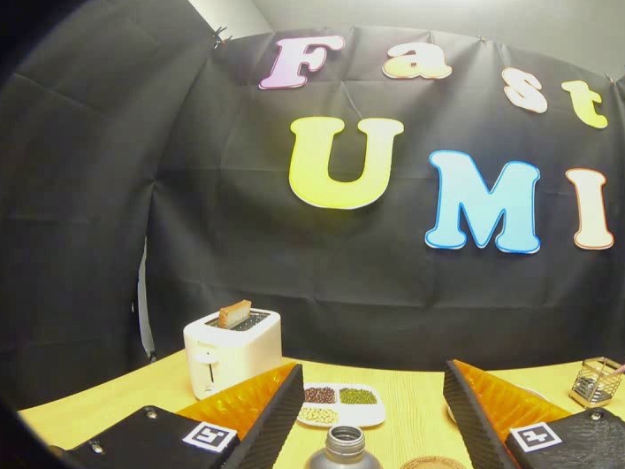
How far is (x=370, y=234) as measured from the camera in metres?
0.70

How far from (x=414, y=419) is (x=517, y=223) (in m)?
0.61

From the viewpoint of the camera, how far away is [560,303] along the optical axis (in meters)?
0.56

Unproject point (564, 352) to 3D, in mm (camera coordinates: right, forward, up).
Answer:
(710, 534, -395)

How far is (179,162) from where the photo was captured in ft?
2.82

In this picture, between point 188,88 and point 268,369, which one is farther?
point 188,88

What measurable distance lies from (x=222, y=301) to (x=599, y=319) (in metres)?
1.14

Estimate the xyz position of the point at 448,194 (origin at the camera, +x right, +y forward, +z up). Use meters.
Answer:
(0.339, 0.671, 0.123)

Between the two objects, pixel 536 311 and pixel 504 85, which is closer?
pixel 536 311

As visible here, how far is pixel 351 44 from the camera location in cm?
82.2

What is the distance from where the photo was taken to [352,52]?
0.81 metres

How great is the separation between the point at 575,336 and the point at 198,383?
964 millimetres

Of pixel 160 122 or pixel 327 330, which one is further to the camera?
pixel 160 122

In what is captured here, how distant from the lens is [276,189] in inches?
30.30

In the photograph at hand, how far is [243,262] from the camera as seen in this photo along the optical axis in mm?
766

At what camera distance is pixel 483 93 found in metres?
0.70

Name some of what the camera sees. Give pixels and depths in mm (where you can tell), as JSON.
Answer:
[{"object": "small wire holder", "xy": [596, 380]}, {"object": "white toaster", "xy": [232, 350], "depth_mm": 382}]

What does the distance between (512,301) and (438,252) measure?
0.26 m
